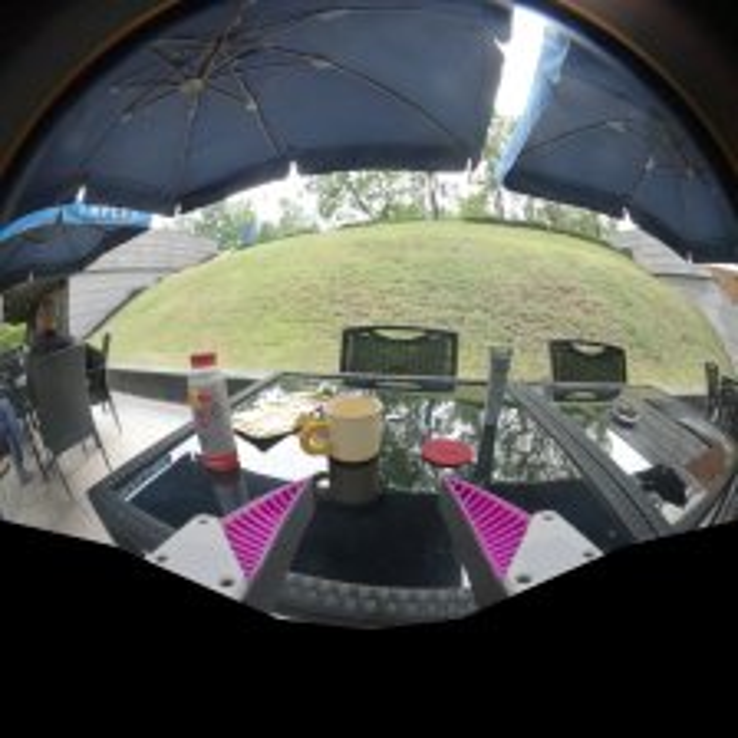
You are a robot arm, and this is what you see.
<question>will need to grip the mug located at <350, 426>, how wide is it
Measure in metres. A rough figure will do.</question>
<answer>0.11 metres</answer>
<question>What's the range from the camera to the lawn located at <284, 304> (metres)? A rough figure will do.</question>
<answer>3.85 metres</answer>
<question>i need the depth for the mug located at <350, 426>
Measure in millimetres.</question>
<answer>401 millimetres</answer>
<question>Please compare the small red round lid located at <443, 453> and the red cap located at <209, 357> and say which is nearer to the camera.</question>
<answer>the red cap</answer>
